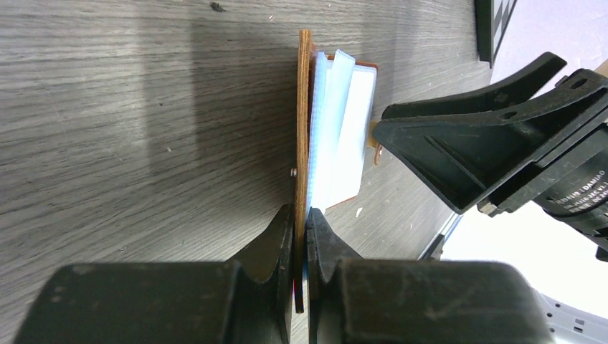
Prompt: From the camera, how far is the point at <193, 306>? I need it in metres. Digits only.
Response: 0.031

Prompt: From the camera, how far is the point at <220, 309>? I need it in metres. Digits only.
Response: 0.032

Prompt: From the camera, how far is the point at <373, 198>? I need it in metres. Digits only.
Response: 0.299

Prompt: From the camera, how far is the point at <230, 319>? I need it in metres. Digits only.
Response: 0.034

Prompt: From the camera, how far is the point at <606, 139>? I need it in metres. Digits only.
Response: 0.160

Prompt: From the camera, how far is the point at <221, 224>? I need it in metres. Digits only.
Response: 0.155

Prompt: Find the distance between the point at <455, 221> and the point at <606, 139>. I need it in metres. Digits only.
Response: 0.590

Prompt: In this picture, how far from the camera is the point at <455, 221>? I need it in metres. Digits only.
Response: 0.703

